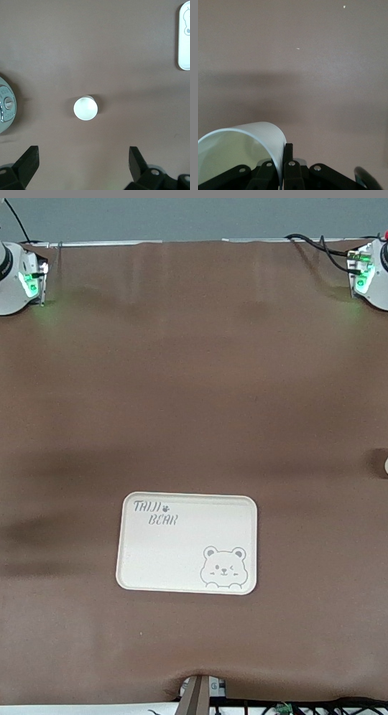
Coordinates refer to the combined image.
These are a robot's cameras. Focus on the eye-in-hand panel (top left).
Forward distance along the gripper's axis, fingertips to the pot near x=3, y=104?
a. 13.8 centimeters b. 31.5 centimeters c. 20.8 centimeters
b
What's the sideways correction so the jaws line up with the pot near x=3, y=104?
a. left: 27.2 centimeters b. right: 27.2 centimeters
a
